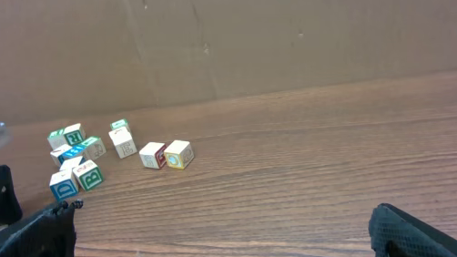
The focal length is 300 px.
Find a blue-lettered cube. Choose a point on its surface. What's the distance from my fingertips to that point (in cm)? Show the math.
Where the fingertips would meet: at (228, 217), depth ≈ 9.5 cm
Blue-lettered cube: at (63, 181), depth ≈ 42.8 cm
Ahead = object depth − fingertip depth = 42.8 − 9.5 = 33.3 cm
Right of the fingertips ≈ -24.3 cm
Down from the fingertips ≈ 7.1 cm
Straight-line distance = √(ahead² + right² + down²) = √(33.3² + (-24.3)² + 7.1²) = 41.8 cm
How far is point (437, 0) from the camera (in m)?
0.505
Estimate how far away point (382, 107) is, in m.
0.484
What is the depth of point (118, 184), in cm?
44.2
